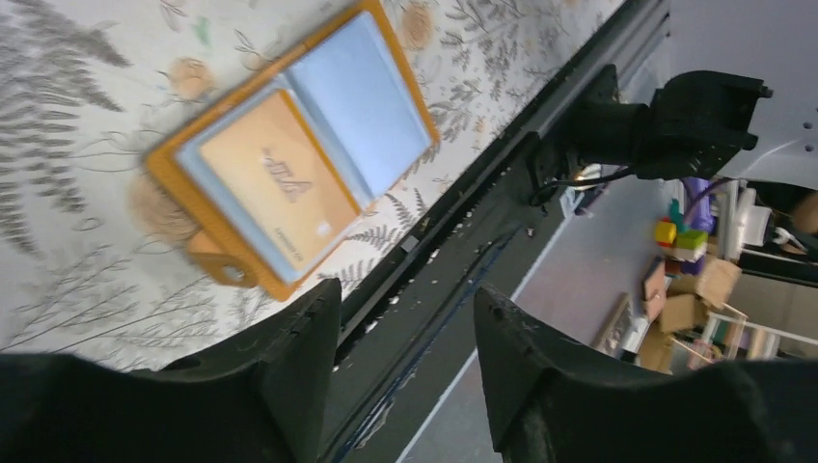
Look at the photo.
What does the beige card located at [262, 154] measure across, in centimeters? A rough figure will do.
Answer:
~5 cm
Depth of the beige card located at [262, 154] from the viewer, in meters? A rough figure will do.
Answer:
~0.21 m
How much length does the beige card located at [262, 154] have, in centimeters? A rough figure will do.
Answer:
~8 cm
